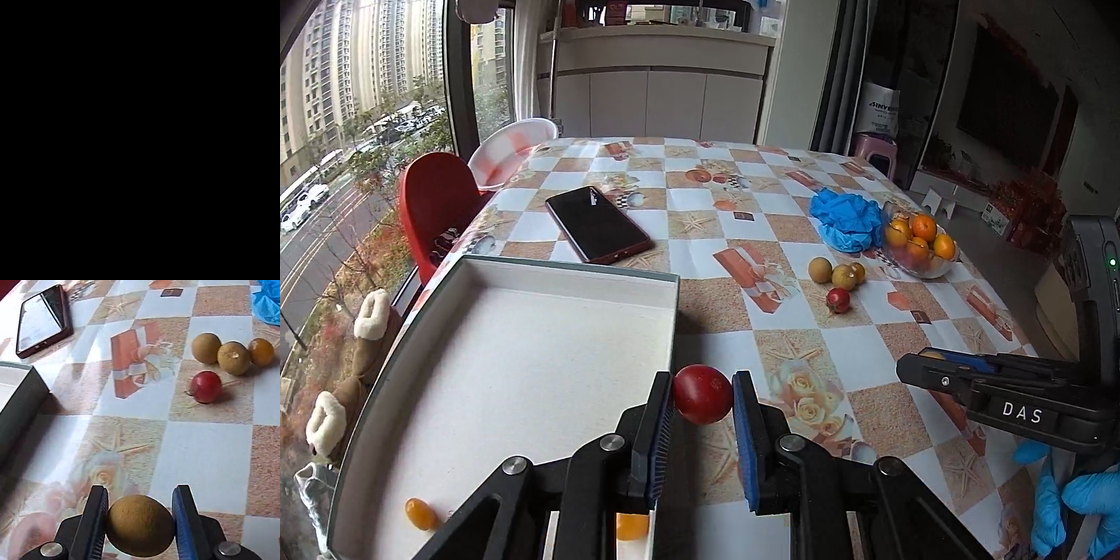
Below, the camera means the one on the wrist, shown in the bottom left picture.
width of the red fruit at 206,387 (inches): 1.0
